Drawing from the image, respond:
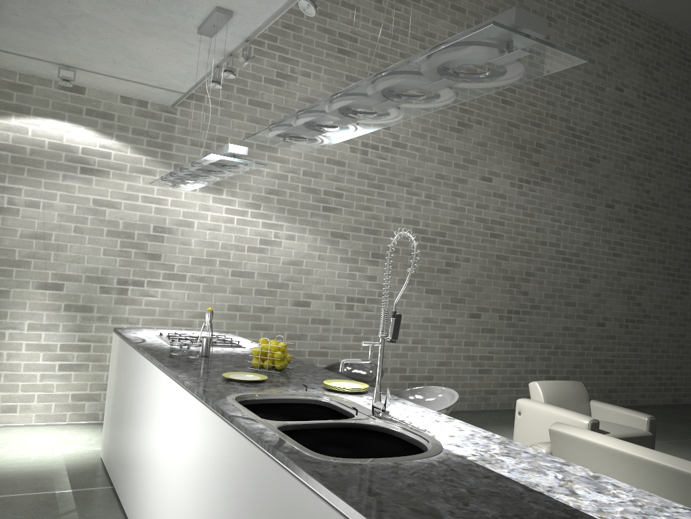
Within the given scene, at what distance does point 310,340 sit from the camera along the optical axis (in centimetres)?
646

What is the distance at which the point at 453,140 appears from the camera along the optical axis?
7384 millimetres

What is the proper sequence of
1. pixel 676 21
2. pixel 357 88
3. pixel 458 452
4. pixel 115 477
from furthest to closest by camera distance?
pixel 676 21
pixel 115 477
pixel 458 452
pixel 357 88

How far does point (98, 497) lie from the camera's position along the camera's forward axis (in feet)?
12.3

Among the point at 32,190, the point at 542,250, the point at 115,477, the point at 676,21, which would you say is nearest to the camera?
the point at 115,477

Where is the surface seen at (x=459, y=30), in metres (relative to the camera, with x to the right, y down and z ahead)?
(1.42, -2.83, 7.41)

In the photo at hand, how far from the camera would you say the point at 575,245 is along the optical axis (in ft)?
27.8

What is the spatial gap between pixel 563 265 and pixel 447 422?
660cm

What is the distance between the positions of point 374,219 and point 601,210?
154 inches

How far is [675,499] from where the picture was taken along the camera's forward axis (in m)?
3.18

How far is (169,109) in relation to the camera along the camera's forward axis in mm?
5695

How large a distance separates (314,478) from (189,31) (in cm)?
321

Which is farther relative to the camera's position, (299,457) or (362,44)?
(362,44)

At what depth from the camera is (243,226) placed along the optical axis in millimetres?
6076

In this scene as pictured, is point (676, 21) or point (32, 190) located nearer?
point (32, 190)

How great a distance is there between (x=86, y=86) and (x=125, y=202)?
107 centimetres

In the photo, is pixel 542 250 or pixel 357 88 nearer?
pixel 357 88

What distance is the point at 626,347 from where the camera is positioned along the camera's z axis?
29.8 feet

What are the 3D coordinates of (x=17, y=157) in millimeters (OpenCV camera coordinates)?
(-2784, -869, 5086)

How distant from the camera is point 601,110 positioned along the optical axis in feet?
28.6

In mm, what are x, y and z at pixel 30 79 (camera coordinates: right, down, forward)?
(-2696, -1540, 5125)

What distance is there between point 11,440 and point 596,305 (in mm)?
7505

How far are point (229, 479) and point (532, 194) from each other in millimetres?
6854
